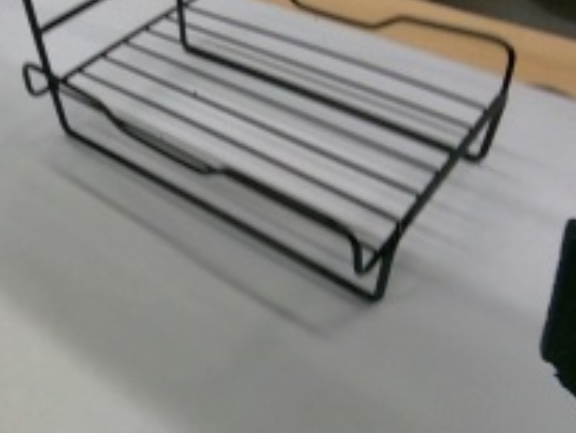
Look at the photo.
viewer distance to pixel [420, 268]: 278 mm
sensor-to-pixel [212, 425] distance: 223 mm
pixel [189, 111] z distance from camera: 349 mm
